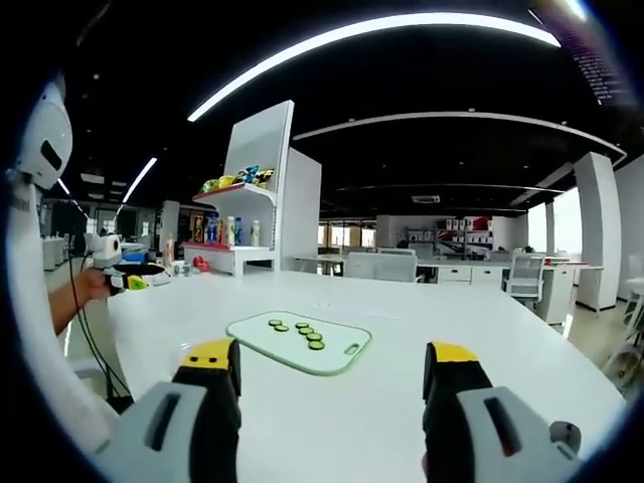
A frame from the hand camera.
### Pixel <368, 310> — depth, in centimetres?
62.5 cm.

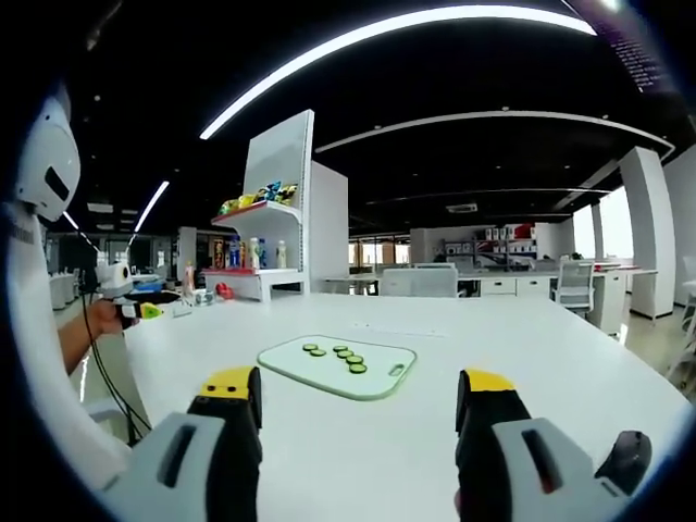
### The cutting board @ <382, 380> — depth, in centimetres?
32.8 cm.

